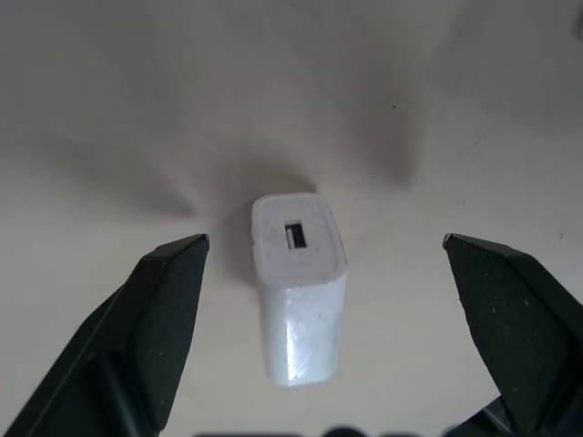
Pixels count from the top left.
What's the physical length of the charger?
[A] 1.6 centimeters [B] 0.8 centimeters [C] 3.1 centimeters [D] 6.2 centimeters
D

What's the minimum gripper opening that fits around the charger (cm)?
2.3 centimeters

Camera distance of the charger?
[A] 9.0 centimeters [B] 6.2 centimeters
A

